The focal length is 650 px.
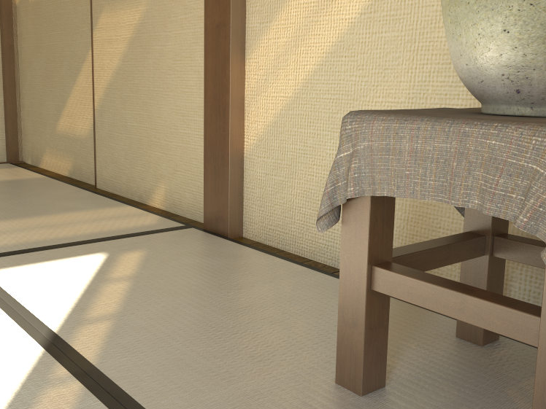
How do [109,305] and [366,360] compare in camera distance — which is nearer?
[366,360]

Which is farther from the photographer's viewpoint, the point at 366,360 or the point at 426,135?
the point at 366,360

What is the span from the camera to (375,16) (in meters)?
2.06

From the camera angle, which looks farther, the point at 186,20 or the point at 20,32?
the point at 20,32

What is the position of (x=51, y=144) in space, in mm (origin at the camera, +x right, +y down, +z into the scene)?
(-1533, -414, 4407)

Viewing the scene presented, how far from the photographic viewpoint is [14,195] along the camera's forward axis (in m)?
3.48

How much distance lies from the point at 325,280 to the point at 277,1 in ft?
3.47

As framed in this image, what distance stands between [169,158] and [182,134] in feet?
0.58

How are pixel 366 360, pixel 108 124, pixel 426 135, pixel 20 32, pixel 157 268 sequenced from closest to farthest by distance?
pixel 426 135 → pixel 366 360 → pixel 157 268 → pixel 108 124 → pixel 20 32

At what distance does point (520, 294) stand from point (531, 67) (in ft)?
2.76

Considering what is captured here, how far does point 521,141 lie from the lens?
102 cm

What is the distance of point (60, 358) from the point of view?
1509 mm

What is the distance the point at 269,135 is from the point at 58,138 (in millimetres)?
2285

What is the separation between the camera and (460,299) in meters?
1.17

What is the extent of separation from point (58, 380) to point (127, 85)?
7.47 feet

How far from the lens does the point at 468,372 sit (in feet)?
4.95

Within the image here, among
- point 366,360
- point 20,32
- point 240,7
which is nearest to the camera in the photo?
point 366,360

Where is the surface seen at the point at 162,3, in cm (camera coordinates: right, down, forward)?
(-53, -96, 305)

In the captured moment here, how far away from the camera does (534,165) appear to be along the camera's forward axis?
3.31 ft

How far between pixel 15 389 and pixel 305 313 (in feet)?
2.64

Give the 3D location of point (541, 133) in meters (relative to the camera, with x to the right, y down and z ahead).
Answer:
(0.41, -0.11, 1.00)

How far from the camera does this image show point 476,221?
1.62 metres

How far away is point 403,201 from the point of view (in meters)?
2.06
